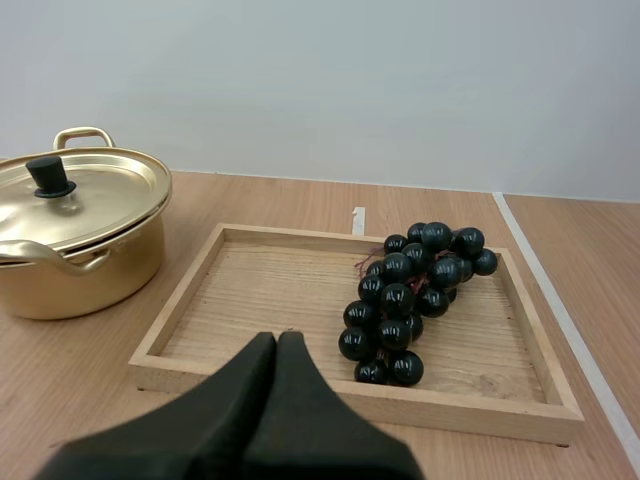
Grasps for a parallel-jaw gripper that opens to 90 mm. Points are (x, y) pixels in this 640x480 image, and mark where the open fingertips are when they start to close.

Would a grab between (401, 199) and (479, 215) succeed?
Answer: No

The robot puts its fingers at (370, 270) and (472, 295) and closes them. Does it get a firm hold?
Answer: Yes

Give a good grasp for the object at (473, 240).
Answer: [[368, 269], [474, 299]]

